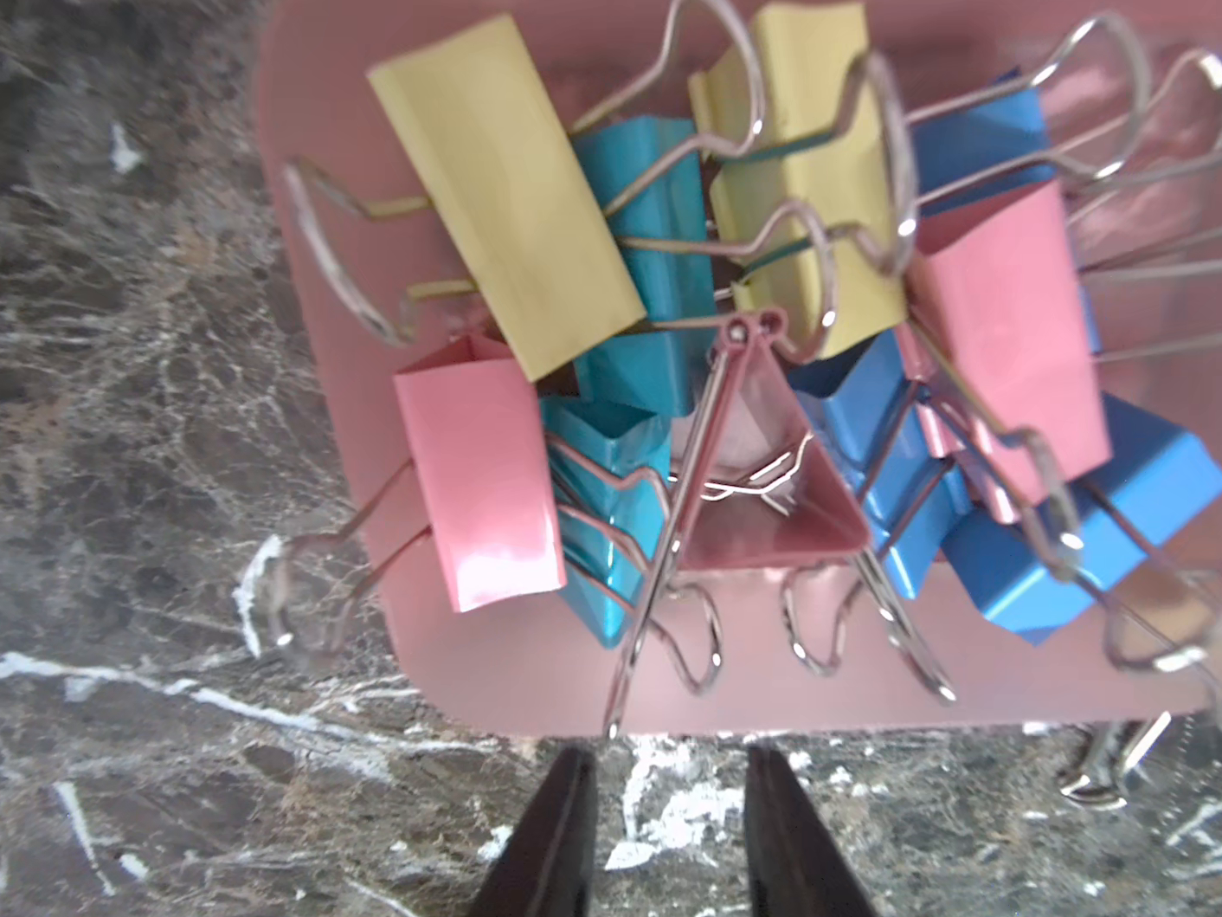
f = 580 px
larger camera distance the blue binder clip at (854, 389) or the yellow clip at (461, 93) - the blue binder clip
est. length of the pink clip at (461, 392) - 5cm
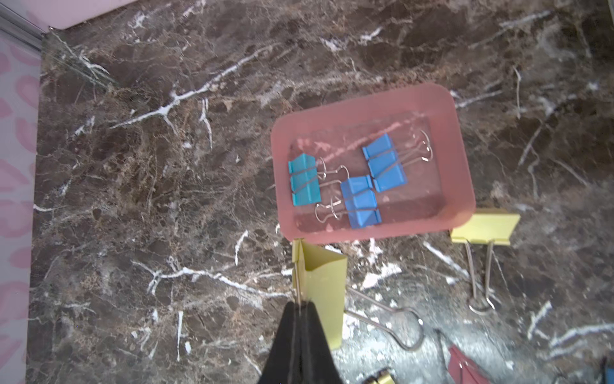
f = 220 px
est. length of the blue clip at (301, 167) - 5cm
